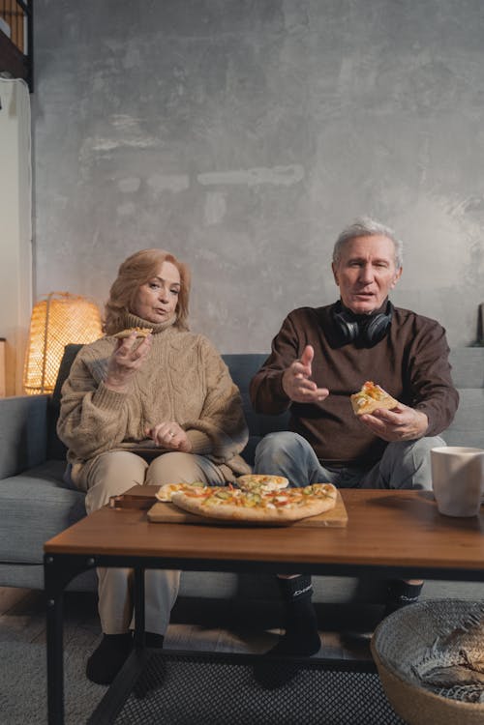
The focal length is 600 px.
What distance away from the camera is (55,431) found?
7.80 ft

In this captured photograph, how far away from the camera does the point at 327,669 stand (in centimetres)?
124

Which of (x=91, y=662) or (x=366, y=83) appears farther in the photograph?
(x=366, y=83)

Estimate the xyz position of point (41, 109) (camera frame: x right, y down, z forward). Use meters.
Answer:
(-1.17, -1.48, 3.51)

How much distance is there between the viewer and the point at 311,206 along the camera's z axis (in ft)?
10.7

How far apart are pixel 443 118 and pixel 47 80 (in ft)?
7.40

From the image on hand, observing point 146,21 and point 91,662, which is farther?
point 146,21

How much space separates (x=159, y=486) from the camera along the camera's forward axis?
1.31 m

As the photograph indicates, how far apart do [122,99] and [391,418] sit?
2796 mm

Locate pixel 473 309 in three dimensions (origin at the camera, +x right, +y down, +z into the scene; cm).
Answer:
(123, -28, 318)

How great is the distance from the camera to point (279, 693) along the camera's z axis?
137cm

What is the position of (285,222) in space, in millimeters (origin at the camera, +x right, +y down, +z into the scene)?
(237, -769, 3297)

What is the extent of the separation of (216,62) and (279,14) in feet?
1.40

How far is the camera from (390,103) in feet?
10.6

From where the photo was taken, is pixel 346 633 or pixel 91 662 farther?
pixel 346 633

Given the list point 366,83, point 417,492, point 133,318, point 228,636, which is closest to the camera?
point 417,492

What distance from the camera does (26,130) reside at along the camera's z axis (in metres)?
3.48

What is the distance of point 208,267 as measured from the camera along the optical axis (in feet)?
11.0

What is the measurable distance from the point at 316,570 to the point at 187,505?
0.26 m

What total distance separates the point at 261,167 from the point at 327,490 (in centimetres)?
255

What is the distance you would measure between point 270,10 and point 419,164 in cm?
120

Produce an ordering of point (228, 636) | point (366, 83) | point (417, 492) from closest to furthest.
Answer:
point (417, 492) < point (228, 636) < point (366, 83)

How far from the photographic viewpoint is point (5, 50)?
329 centimetres
